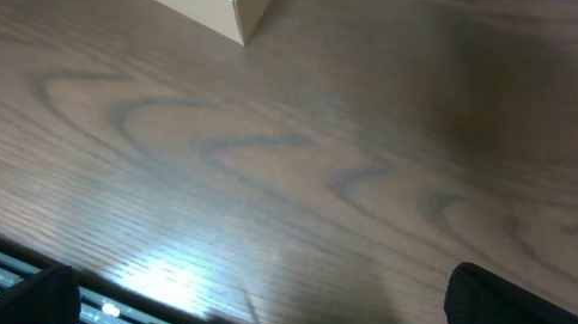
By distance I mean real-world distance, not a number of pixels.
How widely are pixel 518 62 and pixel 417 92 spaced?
10.8 cm

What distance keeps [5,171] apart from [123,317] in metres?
0.196

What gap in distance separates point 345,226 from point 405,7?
0.234 meters

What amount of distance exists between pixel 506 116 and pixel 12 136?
1.659ft

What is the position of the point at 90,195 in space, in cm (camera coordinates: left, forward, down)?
(20.2, 38.0, 3.4)

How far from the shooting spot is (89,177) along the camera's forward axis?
0.381 meters

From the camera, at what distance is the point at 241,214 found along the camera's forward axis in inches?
15.09

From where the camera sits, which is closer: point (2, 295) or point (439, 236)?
point (2, 295)

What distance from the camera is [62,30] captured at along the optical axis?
1.291 feet

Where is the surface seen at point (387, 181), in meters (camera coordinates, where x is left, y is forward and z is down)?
(-0.096, 0.391, 0.019)

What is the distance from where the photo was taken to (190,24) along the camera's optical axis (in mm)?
400

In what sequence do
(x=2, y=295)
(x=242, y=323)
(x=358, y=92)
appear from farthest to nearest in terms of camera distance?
1. (x=358, y=92)
2. (x=242, y=323)
3. (x=2, y=295)

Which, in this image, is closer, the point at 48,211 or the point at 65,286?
the point at 65,286

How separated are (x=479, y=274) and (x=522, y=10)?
0.422 m

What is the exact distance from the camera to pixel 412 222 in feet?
1.273

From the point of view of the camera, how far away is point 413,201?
1.280ft

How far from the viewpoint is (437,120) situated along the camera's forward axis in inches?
15.68

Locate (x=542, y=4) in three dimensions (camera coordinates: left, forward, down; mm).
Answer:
(-260, 413, -163)

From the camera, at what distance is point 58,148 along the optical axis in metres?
0.382

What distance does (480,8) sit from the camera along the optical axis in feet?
1.347

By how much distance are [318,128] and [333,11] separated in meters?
0.125

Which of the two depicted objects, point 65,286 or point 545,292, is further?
point 545,292

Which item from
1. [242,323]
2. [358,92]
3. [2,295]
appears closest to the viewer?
[2,295]
